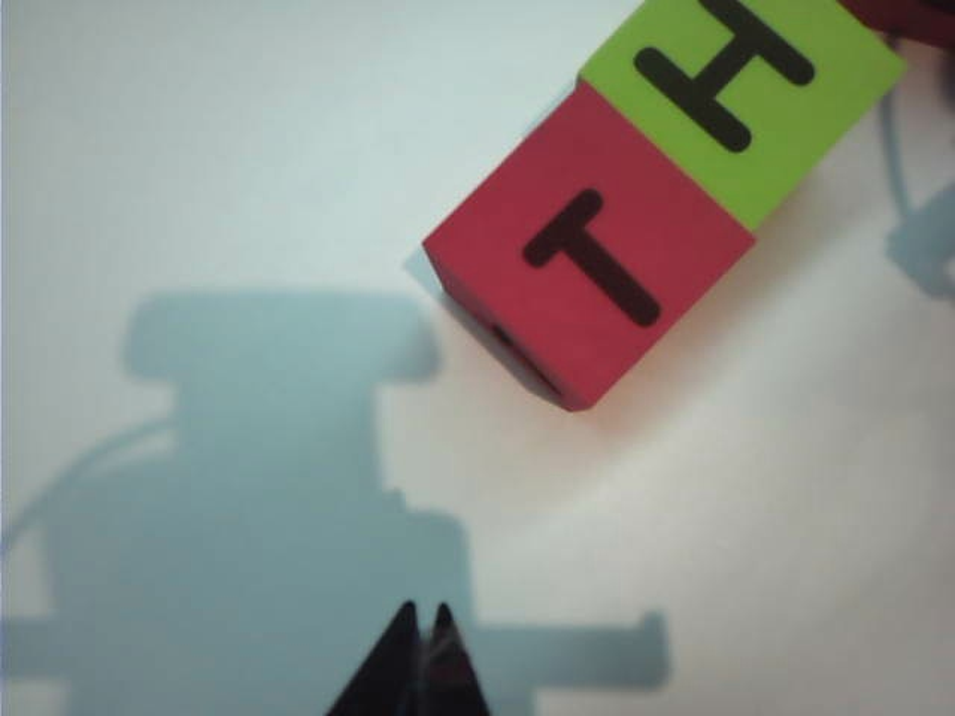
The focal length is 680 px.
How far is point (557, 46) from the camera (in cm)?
19.6
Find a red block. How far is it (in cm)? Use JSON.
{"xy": [588, 242], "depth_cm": 14.0}
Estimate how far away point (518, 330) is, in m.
0.139
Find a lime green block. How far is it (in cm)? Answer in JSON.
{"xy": [794, 120], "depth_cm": 14.1}
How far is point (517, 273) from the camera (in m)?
0.140
